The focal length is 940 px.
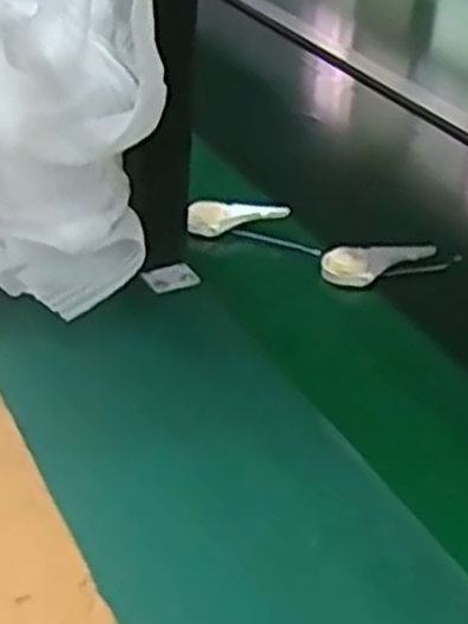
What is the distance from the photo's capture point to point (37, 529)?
491 mm

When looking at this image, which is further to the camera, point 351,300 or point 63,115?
point 351,300

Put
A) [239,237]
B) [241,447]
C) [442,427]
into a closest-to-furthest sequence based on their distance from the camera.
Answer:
[241,447] < [442,427] < [239,237]

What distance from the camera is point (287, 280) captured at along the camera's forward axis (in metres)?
0.791

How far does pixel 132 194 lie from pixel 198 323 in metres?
0.113

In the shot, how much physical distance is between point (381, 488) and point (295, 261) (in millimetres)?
279

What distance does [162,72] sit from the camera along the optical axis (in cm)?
62.2

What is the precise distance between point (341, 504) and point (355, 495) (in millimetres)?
12

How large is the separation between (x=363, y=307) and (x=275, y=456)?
184 millimetres

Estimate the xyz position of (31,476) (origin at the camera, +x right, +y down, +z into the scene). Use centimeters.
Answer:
(-11.3, 9.2, 52.2)

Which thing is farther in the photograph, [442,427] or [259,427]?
[442,427]

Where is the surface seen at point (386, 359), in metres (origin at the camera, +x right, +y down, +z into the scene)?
(0.115, 0.036, 0.722)

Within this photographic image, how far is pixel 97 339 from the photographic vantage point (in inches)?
26.98

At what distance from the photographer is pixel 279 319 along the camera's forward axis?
2.401 feet

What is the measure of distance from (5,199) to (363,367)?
0.299 m

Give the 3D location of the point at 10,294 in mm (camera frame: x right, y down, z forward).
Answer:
(-171, -13, 711)

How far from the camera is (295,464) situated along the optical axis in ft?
2.008

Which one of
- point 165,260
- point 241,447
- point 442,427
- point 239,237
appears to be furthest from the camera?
point 239,237

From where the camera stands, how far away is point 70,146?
2.151 ft

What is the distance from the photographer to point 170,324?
71.1 cm

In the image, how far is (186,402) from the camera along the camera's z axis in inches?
25.75

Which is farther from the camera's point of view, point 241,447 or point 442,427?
point 442,427

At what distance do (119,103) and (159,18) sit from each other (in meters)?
0.072
